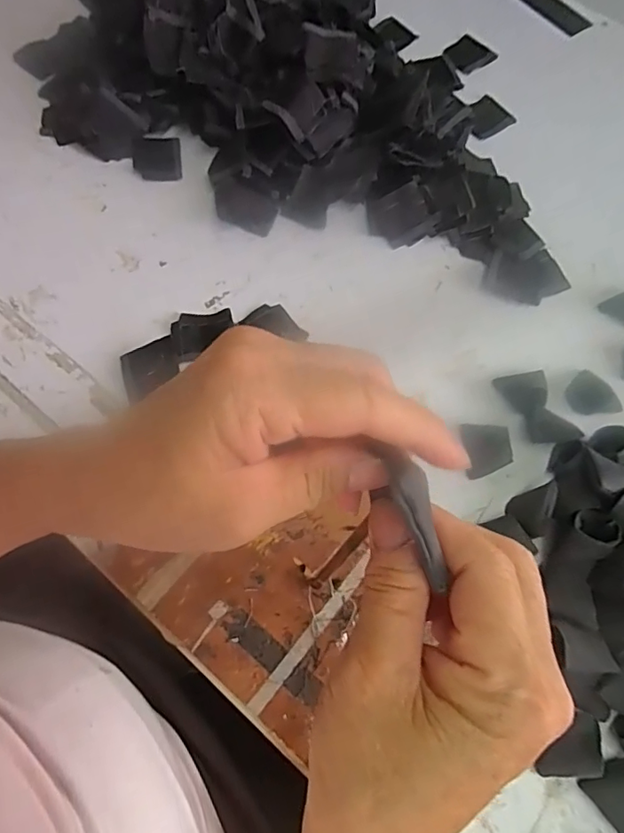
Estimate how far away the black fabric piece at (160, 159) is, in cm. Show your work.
Opposite edges: (132, 159), (181, 159)
Actual span ≈ 4.9 cm
Span in pixels = 181 - 132 = 49 px
Focal length ≈ 520 px
Depth = focal length × actual span / span in pixels = 520 × 4.9 / 49 = 52.0 cm
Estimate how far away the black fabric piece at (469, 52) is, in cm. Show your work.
Opposite edges: (455, 69), (486, 46)
Actual span ≈ 4.4 cm
Span in pixels = √((486 - 455)² + (69 - 46)²) = 39 px
Depth = focal length × actual span / span in pixels = 520 × 4.4 / 39 = 58.7 cm
